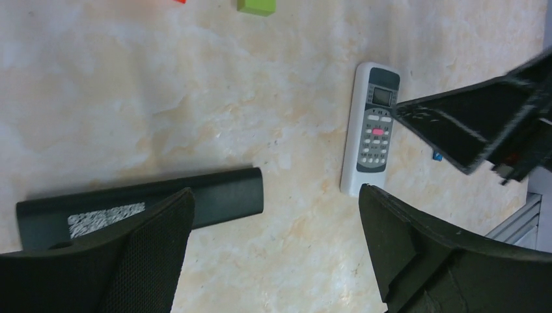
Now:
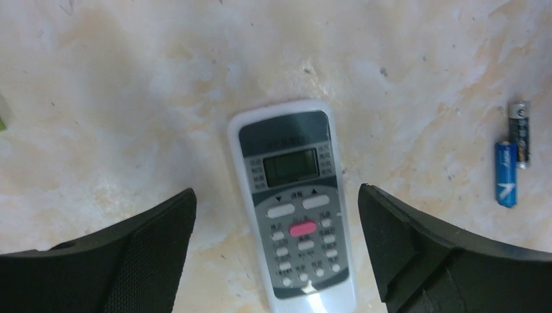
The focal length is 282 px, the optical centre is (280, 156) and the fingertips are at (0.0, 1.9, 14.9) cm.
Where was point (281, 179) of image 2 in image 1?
[377, 101]
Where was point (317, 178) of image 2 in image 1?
[389, 107]
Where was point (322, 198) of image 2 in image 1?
[388, 118]
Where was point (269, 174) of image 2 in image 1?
[374, 96]
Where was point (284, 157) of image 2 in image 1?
[381, 90]
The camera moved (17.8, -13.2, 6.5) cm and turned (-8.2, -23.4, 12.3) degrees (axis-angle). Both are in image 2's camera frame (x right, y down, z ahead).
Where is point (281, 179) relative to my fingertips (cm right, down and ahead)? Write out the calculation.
Match in image 1: (377, 101)
Lens distortion: small
With the camera's turn undone = (377, 101) rotated by (8.2, 23.4, -12.3) degrees = (521, -6)
Disparity in x = 521 − 281 = 240 px
Pixels from centre = 521 − 280 = 241 px
Depth = (focal length × move right − pixels from centre × move ahead) / disparity = (282 × 17.8 − 241 × 6.5) / 240 = (5019.6 − 1566.5) / 240 = 3453.1 / 240 = 14.4 cm
Right of the camera = (x − centre x) × depth / focal length = (281 − 280) × 14.4 / 282 = 0.1 cm
Down from the camera = (y − centre y) × depth / focal length = (179 − 156) × 14.4 / 282 = 1.2 cm
From the fingertips = (right, down, depth) − fingertips = (0.1, 1.2, 14.4) − (0.0, 1.9, 14.9) = (0.1, -0.7, -0.5) cm
Between the fingers? yes
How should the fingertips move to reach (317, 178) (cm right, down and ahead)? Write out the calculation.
Match in image 1: (389, 107)
Lens distortion: small
With the camera's turn undone = (389, 107) rotated by (8.2, 23.4, -12.3) degrees = (542, -4)
Disparity in x = 542 − 317 = 225 px
Pixels from centre = 542 − 280 = 262 px
Depth = (focal length × move right − pixels from centre × move ahead) / disparity = (282 × 17.8 − 262 × 6.5) / 225 = (5019.6 − 1703) / 225 = 3316.6 / 225 = 14.7 cm
Right of the camera = (x − centre x) × depth / focal length = (317 − 280) × 14.7 / 282 = 1.9 cm
Down from the camera = (y − centre y) × depth / focal length = (178 − 156) × 14.7 / 282 = 1.1 cm
From the fingertips = (right, down, depth) − fingertips = (1.9, 1.1, 14.7) − (0.0, 1.9, 14.9) = (1.9, -0.8, -0.2) cm
Between the fingers? maybe
